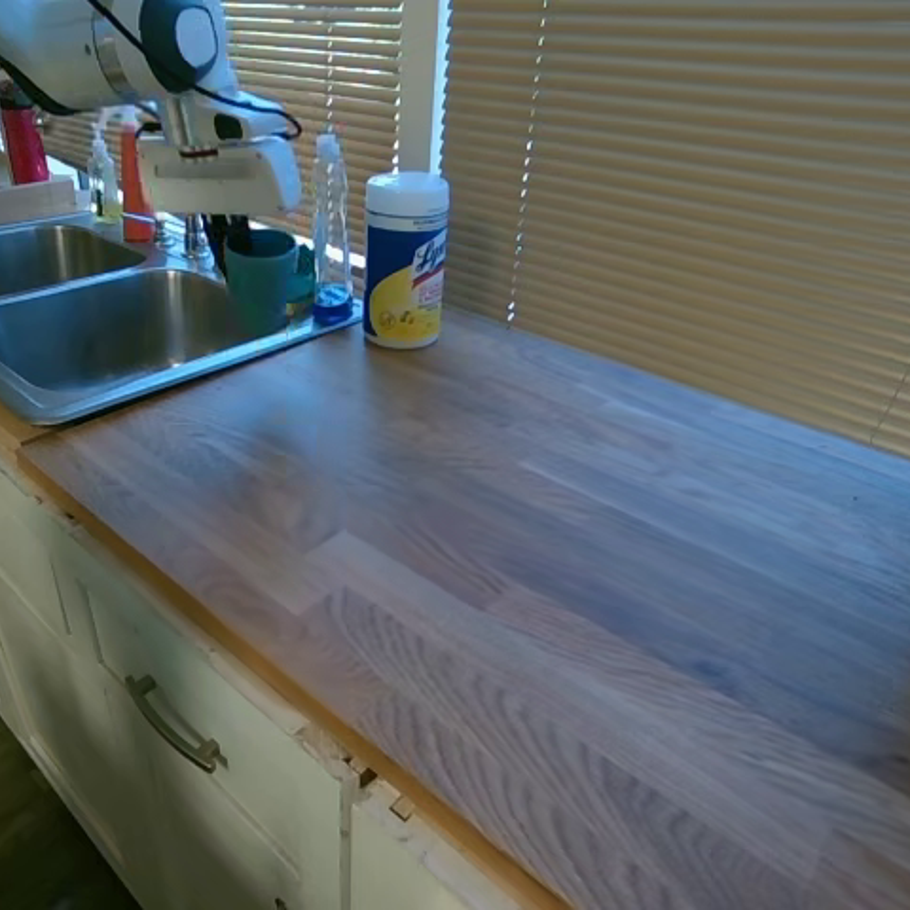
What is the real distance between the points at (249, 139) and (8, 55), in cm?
21.7
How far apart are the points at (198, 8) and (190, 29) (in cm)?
2.4
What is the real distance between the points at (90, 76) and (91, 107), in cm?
4.2
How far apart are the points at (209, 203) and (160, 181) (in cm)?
6.9
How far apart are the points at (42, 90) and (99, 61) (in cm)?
6.9
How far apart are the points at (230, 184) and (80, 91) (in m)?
0.17
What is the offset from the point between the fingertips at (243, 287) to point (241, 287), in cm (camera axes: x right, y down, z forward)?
0.0, 0.3, -1.4
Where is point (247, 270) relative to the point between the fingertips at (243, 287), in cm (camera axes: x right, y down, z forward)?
0.7, -1.5, -1.9
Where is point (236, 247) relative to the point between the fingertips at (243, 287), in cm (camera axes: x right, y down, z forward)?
-0.3, -3.5, -4.3
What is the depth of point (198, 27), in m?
0.66
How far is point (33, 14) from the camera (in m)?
0.64
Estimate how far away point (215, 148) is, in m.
0.78
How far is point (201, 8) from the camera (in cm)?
66.2
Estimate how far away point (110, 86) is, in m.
0.66
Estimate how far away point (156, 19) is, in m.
0.62
